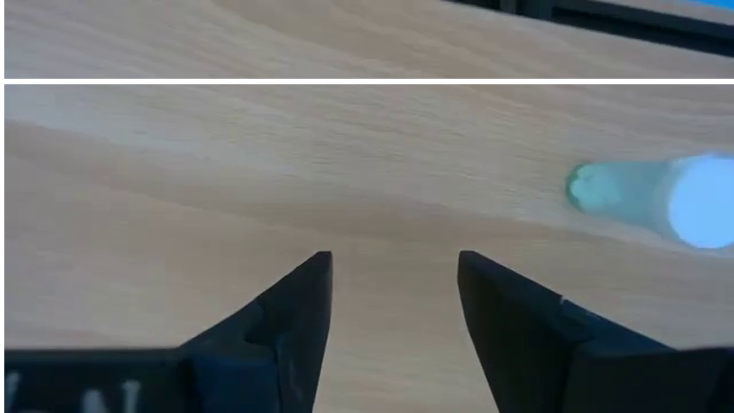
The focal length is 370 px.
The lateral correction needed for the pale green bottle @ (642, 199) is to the right.
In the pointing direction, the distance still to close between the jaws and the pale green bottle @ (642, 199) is 1.6 centimeters.
